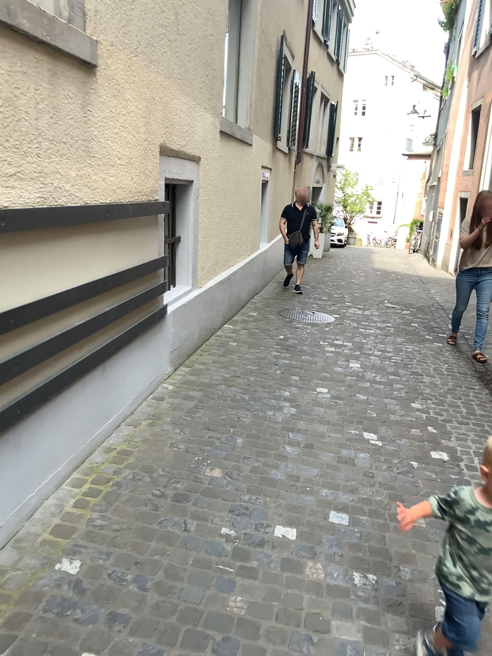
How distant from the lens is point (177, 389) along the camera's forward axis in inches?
153

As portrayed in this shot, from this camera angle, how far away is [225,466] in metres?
2.90

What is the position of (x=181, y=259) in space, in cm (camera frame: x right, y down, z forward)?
(-52, -51, 451)

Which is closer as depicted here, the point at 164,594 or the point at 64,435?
the point at 164,594

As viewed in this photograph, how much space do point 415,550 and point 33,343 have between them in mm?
1820

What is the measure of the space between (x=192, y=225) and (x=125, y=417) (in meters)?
1.97

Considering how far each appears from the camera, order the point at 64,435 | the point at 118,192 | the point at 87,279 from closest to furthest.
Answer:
the point at 64,435 → the point at 87,279 → the point at 118,192

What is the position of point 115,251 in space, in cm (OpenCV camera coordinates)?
(-72, -39, 302)

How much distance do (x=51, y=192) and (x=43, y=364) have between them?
0.72m

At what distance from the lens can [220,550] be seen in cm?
222

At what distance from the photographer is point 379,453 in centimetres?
321

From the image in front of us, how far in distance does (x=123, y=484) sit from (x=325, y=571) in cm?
102

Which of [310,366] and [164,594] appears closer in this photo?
[164,594]

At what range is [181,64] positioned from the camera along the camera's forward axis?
386cm

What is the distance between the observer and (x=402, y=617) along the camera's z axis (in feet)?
6.50

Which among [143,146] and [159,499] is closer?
[159,499]

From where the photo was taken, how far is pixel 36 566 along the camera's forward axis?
1.99 metres

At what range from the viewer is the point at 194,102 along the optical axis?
428cm

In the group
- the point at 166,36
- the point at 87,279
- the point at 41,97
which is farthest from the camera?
the point at 166,36

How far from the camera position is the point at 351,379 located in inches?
177

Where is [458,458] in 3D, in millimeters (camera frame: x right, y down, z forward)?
(1279, 825, 3268)

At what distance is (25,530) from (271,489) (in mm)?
1143

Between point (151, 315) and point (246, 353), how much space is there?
1452 mm
